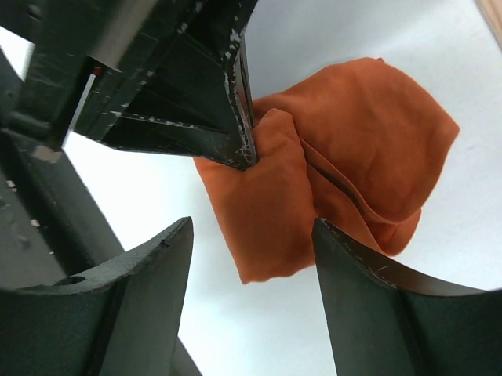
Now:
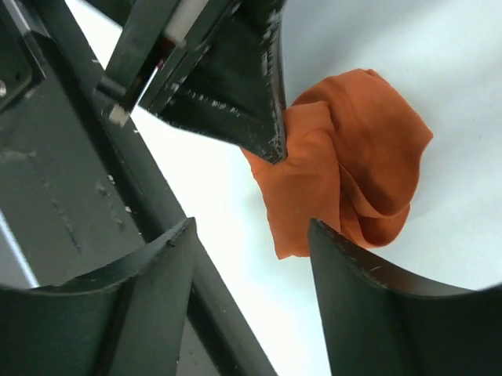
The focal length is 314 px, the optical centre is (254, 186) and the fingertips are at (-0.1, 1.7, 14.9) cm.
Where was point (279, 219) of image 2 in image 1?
[240, 237]
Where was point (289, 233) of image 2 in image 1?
[252, 253]
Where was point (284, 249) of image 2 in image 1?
[248, 272]
